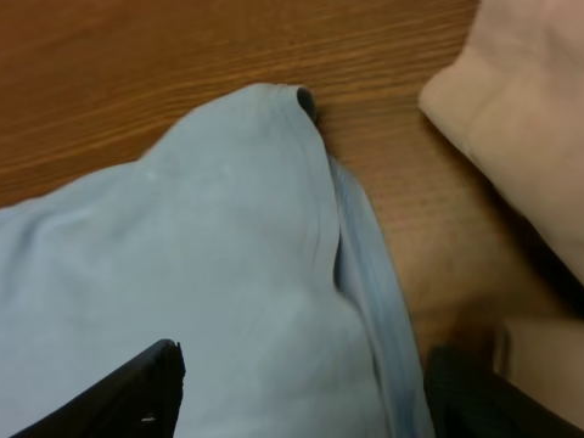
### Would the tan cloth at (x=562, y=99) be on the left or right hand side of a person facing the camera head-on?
left

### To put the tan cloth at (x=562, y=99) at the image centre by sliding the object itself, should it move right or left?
left

